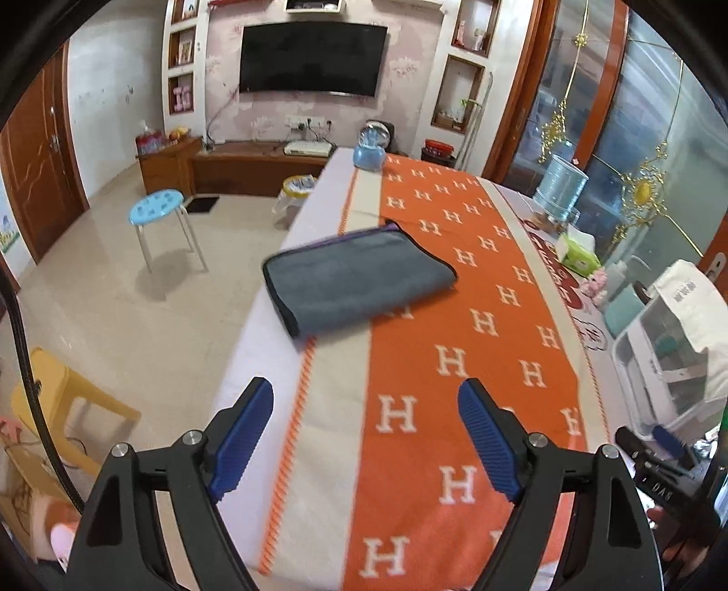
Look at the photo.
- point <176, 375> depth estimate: 1022 mm.
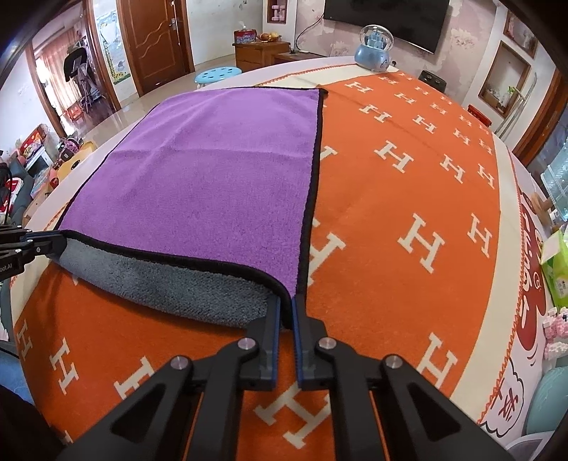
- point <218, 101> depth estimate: 266 mm.
